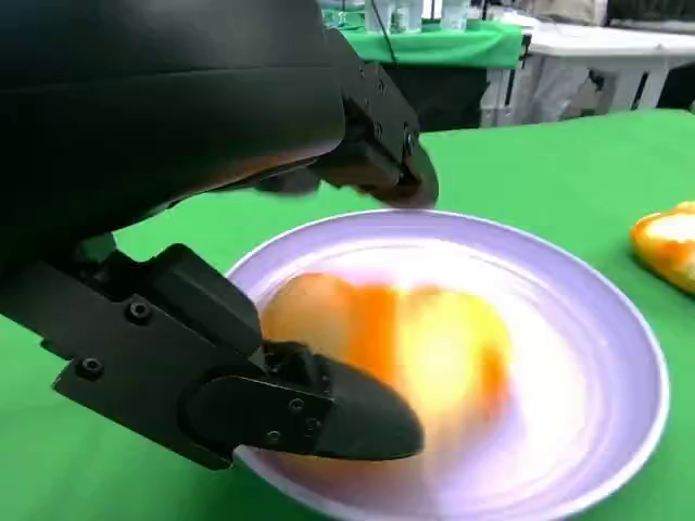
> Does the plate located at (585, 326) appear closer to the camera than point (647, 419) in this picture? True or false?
False.
